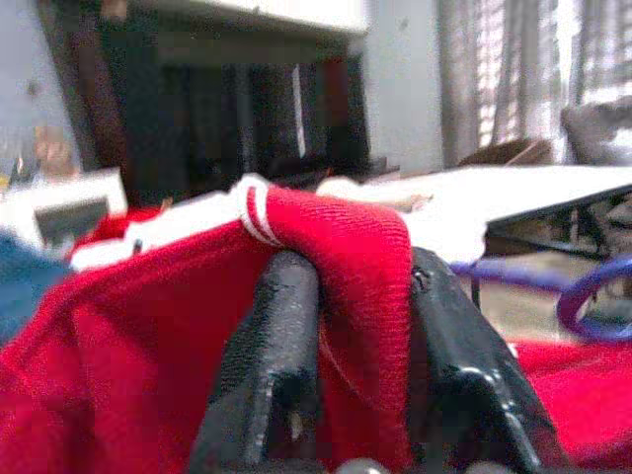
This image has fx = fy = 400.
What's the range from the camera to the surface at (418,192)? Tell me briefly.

Looks like 735 millimetres.

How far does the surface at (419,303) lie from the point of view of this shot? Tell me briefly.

Roughly 66 millimetres from the viewpoint.

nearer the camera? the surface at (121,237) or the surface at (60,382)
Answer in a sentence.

The surface at (60,382) is closer.

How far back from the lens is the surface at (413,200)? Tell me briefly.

About 737 millimetres from the camera.

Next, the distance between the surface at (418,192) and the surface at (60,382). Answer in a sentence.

I'd say 682 millimetres.

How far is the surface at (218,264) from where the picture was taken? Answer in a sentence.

Its depth is about 97 millimetres.

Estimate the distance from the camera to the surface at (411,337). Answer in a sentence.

The camera is 67 millimetres from the surface at (411,337).

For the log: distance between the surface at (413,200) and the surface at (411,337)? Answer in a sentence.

I'd say 694 millimetres.

